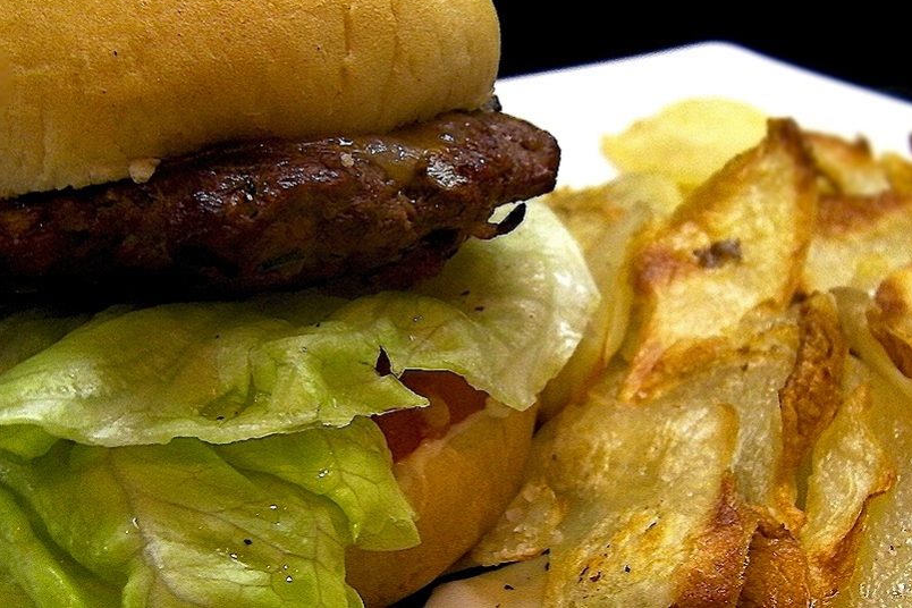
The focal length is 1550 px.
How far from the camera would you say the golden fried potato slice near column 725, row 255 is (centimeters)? 24.0 cm from the camera.
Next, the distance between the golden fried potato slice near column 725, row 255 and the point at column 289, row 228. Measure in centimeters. Roughly 8.0 cm in a straight line.
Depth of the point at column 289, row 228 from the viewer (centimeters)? The point at column 289, row 228 sits about 18.7 cm away.
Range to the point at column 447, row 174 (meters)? 0.194 m.
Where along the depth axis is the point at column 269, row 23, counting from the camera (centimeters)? 18.9 cm or so.
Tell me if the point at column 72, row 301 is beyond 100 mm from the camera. Yep
